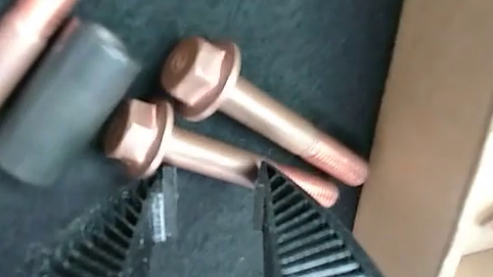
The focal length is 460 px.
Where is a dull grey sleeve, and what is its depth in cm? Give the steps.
Location: (61, 120)
Opposite edges: (27, 80), (98, 130)
Size in the image = sqrt((98 - 27)**2 + (130 - 80)**2) = 87 px
Actual size ~ 2.3 cm
Distance = focal length * actual size / size in the image = 460 * 2.3 / 87 = 12.2 cm
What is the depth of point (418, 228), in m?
0.16
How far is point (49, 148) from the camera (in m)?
0.13
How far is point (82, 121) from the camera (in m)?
0.13
